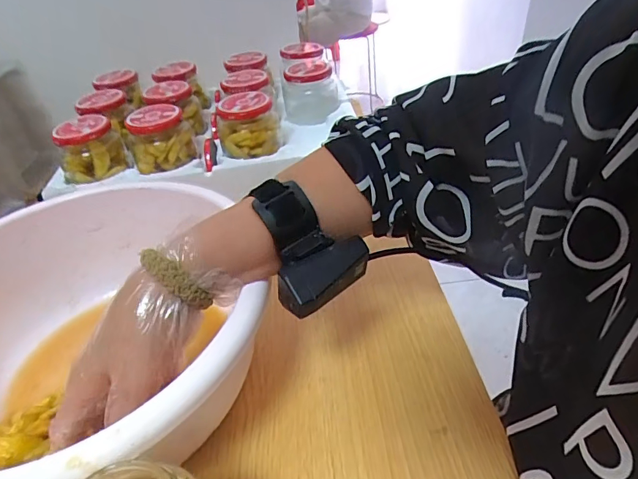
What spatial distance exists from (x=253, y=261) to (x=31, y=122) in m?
0.617

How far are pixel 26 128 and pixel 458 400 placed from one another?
0.758m

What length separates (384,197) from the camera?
320 millimetres

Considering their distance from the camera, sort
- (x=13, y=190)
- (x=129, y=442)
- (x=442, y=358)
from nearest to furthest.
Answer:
(x=129, y=442) → (x=442, y=358) → (x=13, y=190)

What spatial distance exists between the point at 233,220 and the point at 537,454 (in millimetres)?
248

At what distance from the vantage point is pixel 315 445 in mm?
347

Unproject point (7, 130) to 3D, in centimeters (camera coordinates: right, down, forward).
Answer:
(-50.5, -17.7, 70.5)

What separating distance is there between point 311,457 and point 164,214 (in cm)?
28.7

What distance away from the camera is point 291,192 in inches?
12.03

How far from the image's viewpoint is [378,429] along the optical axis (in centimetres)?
35.2

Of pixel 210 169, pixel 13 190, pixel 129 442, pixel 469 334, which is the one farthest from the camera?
pixel 469 334

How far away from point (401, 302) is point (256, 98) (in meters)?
0.318

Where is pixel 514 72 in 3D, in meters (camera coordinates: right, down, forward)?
(0.121, -0.103, 0.270)

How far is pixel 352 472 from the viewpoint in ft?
1.077

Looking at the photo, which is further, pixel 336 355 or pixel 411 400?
pixel 336 355

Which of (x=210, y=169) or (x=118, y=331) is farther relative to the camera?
(x=210, y=169)

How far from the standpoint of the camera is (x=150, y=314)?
269 millimetres

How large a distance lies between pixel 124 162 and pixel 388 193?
0.419 meters

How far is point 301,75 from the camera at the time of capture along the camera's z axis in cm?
62.9

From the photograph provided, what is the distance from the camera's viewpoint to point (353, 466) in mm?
332

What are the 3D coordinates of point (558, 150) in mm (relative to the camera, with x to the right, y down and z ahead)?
(140, -52, 255)

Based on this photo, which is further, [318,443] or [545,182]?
[318,443]

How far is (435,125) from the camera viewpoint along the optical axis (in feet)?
1.009
